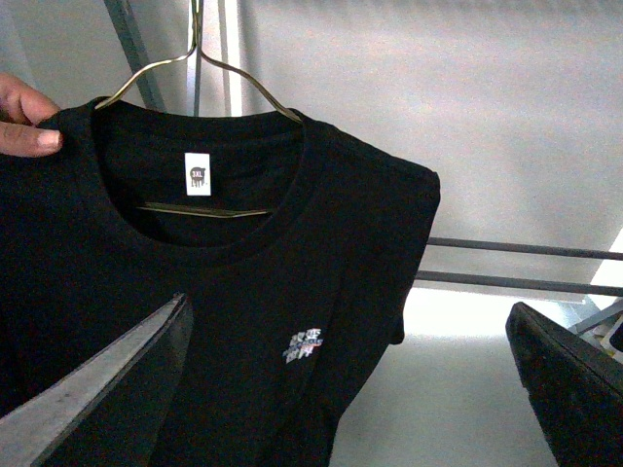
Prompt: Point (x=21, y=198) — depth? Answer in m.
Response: approximately 0.253 m

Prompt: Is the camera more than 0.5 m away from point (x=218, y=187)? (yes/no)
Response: no

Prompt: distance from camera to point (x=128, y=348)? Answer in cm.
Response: approximately 7.6 cm

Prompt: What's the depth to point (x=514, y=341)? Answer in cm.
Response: approximately 9.8 cm

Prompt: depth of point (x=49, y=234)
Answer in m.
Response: approximately 0.261 m

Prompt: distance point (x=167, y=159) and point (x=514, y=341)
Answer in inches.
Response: approximately 9.7 in

